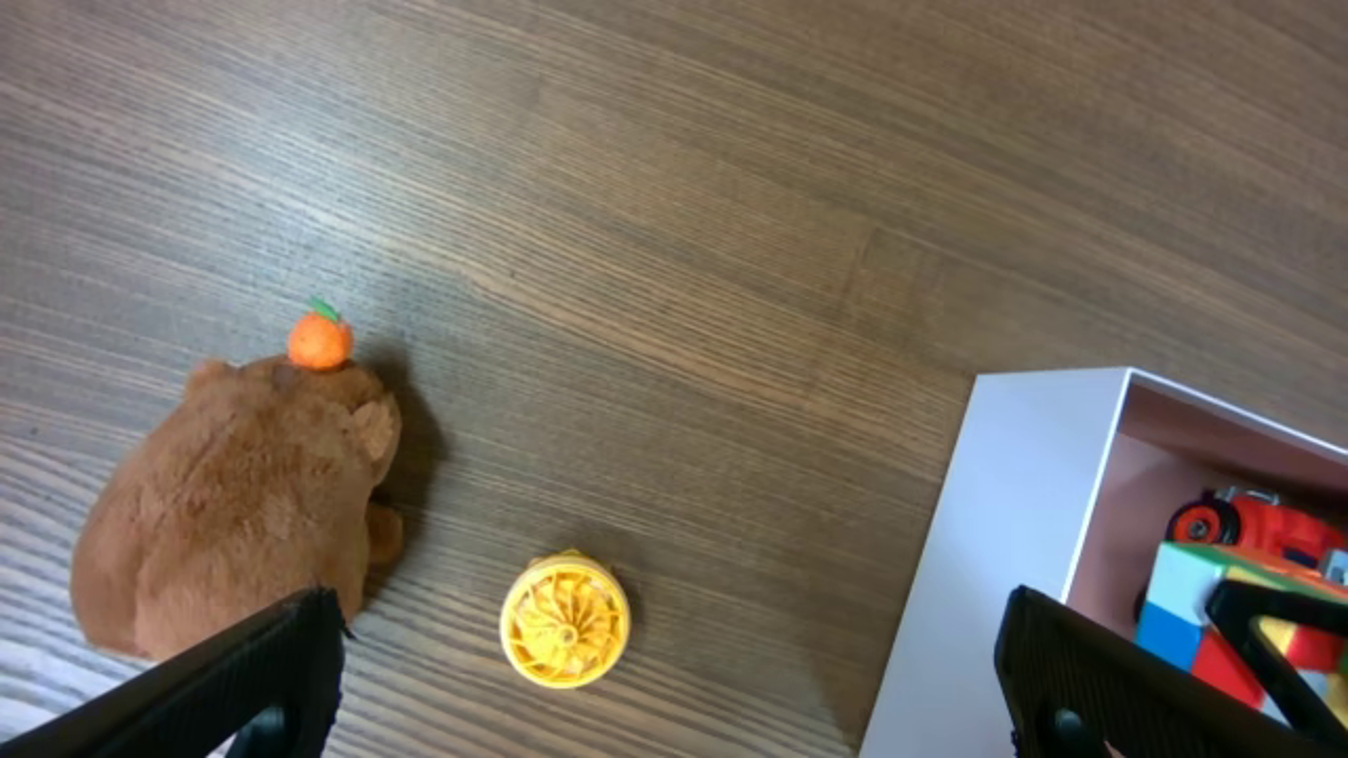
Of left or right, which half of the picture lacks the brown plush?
right
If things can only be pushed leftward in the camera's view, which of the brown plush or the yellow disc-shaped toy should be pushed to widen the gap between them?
the brown plush
